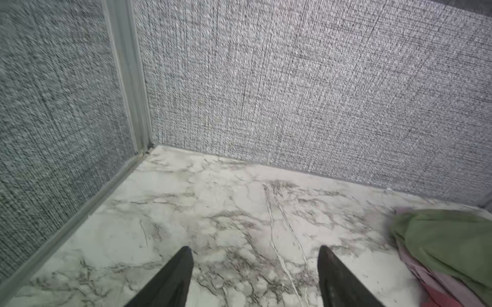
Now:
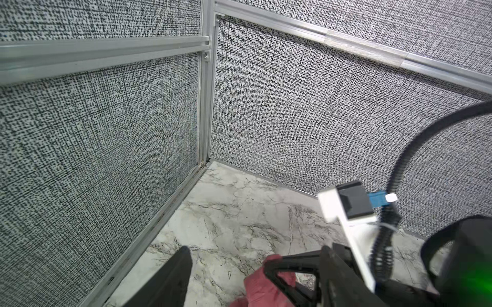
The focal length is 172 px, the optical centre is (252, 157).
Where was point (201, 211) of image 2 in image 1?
[136, 210]
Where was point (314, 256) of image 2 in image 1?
moved
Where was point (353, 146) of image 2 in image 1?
[329, 97]
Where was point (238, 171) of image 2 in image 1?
[194, 153]
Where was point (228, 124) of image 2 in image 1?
[169, 91]
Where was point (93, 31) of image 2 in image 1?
out of view
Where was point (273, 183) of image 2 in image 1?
[241, 161]
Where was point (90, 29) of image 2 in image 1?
out of view
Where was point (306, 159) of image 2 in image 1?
[277, 123]
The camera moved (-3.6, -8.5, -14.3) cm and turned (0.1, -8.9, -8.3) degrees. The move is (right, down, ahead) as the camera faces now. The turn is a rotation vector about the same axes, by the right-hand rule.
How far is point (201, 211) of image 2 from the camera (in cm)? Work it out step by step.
Same point in image 1: (136, 210)
Lens distortion: small
Without the rotation = (136, 210) rotated by (-0.1, 8.9, 8.3) degrees = (166, 192)
Disparity in x = 166 − 201 = -35 px
Pixels from centre = 166 − 252 = -86 px
Depth = (focal length × move right − pixels from centre × move ahead) / disparity = (172 × (-3.6) − (-86) × (-14.3)) / (-35) = (-619.2 − 1229.8) / (-35) = -1849 / (-35) = 52.8 cm
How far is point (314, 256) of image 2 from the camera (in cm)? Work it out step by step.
Same point in image 1: it moved, so can't triangulate
Estimated depth ≈ 19.4 cm
